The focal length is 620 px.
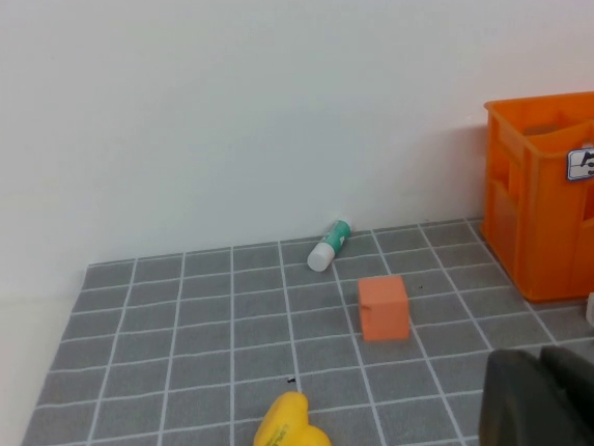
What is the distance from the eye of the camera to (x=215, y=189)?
0.633m

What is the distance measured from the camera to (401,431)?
0.413 m

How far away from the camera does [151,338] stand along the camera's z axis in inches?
20.97

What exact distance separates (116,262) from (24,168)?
13.1 cm

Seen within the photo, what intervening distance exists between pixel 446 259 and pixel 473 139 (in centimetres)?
12.6

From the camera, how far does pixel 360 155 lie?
0.627 m

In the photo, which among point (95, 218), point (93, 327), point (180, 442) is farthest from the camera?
point (95, 218)

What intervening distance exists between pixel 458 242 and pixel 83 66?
0.392 metres

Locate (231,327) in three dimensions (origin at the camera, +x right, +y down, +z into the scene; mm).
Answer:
(-56, 90, 536)

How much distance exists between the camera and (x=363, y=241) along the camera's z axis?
651 mm

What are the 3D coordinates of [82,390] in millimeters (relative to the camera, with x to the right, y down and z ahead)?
(-165, 129, 481)

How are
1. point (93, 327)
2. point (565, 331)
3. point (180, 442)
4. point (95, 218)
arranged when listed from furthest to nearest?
1. point (95, 218)
2. point (93, 327)
3. point (565, 331)
4. point (180, 442)

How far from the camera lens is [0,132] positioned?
58.5 centimetres

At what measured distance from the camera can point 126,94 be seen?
578 millimetres

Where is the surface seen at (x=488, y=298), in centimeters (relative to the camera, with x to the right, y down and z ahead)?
(16.4, 6.5, 53.9)

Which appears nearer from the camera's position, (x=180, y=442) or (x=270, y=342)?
(x=180, y=442)

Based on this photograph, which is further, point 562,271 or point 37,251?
point 37,251

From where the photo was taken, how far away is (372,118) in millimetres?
610

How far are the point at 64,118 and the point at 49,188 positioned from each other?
76 millimetres

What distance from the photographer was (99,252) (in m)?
0.657

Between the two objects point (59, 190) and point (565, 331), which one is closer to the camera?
point (565, 331)

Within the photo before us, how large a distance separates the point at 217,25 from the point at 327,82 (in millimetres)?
112

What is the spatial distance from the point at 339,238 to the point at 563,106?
0.774 ft
